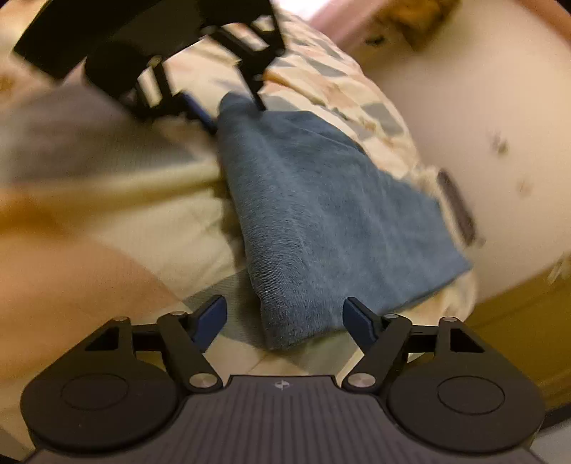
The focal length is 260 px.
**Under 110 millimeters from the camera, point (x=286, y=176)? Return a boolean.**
false

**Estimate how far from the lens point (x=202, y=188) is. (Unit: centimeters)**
19.4

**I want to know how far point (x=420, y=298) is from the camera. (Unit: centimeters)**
30.7

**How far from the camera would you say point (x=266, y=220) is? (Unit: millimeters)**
186

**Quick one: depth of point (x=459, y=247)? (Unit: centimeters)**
59.4

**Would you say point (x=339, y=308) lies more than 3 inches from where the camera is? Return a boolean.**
true

